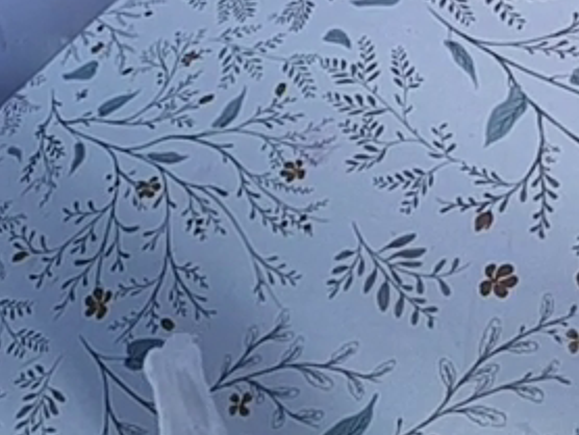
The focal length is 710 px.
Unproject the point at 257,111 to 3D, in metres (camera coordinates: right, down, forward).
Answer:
(-0.018, -0.062, 0.410)

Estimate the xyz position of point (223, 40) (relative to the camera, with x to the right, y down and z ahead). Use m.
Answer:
(-0.042, -0.117, 0.461)

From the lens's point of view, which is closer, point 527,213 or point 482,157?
point 527,213

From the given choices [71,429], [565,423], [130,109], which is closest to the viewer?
[565,423]

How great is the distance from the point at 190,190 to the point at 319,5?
0.497 feet

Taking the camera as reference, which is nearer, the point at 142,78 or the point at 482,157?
the point at 482,157

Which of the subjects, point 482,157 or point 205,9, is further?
point 205,9

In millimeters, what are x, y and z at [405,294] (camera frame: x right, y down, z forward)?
(51, 34, 310)

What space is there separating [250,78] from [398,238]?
157mm

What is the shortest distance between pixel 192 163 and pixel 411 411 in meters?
0.198

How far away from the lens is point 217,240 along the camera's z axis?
366 mm

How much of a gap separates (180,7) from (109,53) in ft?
0.206

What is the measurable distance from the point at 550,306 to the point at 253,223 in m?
0.156

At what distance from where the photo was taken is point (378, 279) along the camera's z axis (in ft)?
1.048

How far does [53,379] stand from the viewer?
353 mm

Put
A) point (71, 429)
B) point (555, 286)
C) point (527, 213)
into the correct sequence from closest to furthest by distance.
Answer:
1. point (555, 286)
2. point (527, 213)
3. point (71, 429)

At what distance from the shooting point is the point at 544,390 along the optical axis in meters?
0.264

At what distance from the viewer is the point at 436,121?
356mm

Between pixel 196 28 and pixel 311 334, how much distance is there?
0.843 feet

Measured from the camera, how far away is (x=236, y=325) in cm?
33.3

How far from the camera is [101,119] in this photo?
0.462 m

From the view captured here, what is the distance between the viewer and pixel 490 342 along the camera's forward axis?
28.4 cm

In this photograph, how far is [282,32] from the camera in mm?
442
